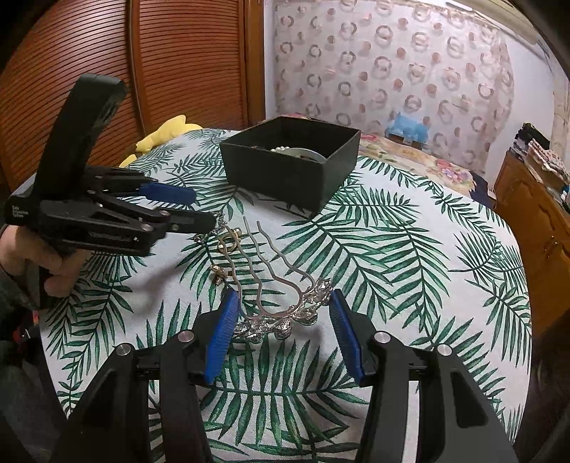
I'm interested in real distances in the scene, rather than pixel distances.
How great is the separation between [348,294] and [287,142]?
0.249 meters

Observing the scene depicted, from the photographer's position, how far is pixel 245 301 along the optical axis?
0.505ft

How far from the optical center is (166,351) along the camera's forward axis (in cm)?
6.3

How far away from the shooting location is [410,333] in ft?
0.419

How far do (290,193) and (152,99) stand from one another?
974mm

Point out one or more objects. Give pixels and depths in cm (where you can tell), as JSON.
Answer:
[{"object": "silver hair comb", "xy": [281, 321], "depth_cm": 11.5}, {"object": "gold ring", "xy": [230, 236]}]

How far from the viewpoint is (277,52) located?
5.350 ft

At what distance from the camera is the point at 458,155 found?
4.478 feet

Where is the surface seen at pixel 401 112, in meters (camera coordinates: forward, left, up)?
(1.495, -1.038, 1.127)

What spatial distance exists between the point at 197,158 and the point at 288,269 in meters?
0.270

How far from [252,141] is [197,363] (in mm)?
271

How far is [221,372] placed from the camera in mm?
117

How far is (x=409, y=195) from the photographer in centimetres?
24.2

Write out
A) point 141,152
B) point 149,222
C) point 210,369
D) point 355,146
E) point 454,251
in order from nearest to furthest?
1. point 210,369
2. point 149,222
3. point 454,251
4. point 355,146
5. point 141,152

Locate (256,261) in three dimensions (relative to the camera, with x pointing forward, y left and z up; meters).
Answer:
(0.180, 0.022, -0.017)

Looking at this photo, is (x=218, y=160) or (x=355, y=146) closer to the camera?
(x=355, y=146)

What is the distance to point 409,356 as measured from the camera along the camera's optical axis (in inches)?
2.58

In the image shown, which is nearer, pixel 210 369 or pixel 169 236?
pixel 210 369
